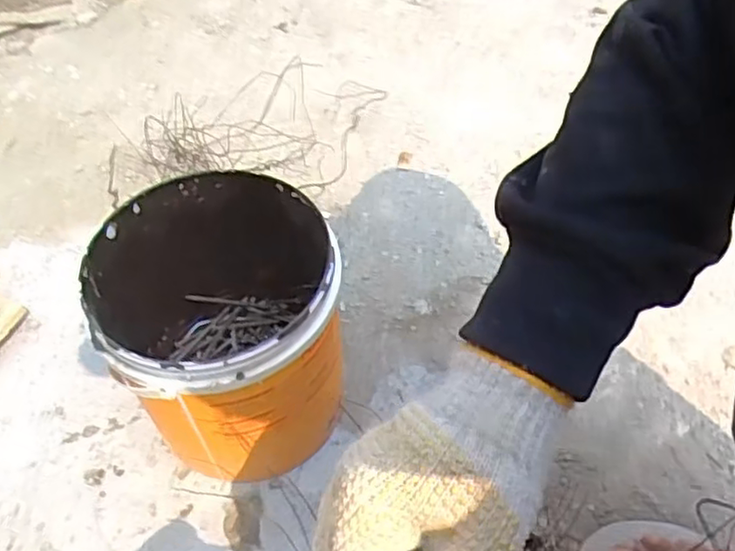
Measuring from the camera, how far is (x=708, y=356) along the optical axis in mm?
543

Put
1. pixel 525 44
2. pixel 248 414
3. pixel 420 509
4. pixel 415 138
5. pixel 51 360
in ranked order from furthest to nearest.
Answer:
pixel 525 44 → pixel 415 138 → pixel 51 360 → pixel 248 414 → pixel 420 509

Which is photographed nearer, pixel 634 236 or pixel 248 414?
pixel 634 236

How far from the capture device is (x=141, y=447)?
50.1 cm

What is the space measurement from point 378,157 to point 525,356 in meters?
0.441

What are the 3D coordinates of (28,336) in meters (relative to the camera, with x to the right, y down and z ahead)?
(-0.282, 0.051, 0.562)

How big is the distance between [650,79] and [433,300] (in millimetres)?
331

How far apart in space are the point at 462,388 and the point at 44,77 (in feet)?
2.239

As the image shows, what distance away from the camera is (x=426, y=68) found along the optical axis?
0.768 metres

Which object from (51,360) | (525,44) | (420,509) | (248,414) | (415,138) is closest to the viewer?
(420,509)

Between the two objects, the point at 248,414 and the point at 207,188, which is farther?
the point at 207,188

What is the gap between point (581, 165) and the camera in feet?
0.908

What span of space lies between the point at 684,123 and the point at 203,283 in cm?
36.6

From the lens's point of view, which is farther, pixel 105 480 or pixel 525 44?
pixel 525 44

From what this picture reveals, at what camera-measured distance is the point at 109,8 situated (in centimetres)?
88.3

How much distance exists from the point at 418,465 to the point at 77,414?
1.169ft

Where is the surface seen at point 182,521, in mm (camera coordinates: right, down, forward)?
(-128, 171, 470)

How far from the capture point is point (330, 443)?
1.629ft

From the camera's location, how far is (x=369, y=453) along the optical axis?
269mm

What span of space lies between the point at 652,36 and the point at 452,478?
0.611ft

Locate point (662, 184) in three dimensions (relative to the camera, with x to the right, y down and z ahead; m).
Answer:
(0.115, -0.035, 0.263)

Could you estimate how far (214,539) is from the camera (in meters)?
0.463

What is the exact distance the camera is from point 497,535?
252 mm
